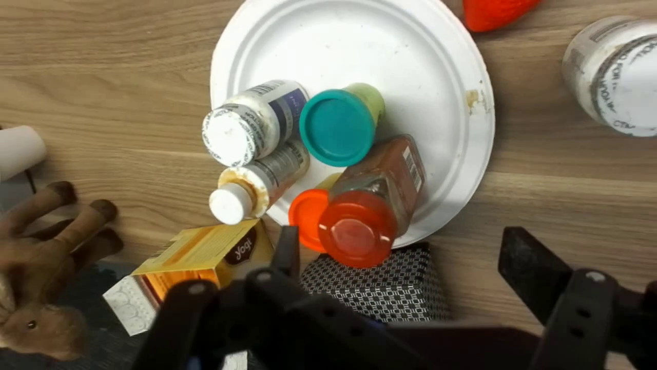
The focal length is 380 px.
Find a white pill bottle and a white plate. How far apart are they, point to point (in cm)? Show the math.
White pill bottle: pixel (256, 115), depth ≈ 23.9 cm
White plate: pixel (416, 61), depth ≈ 25.6 cm
Difference in the image plane ≈ 11.2 cm
Depth difference = 25.6 − 23.9 = 1.7 cm
Distance = √(difference in the image plane² + depth difference²) = √(11.2² + 1.7²) = 11.3 cm
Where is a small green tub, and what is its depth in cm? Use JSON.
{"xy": [336, 126], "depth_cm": 24.4}
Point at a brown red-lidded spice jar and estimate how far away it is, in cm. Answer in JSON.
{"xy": [395, 175], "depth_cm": 23.0}
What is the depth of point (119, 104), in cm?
37.8
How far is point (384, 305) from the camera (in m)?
0.288
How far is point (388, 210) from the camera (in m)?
0.207
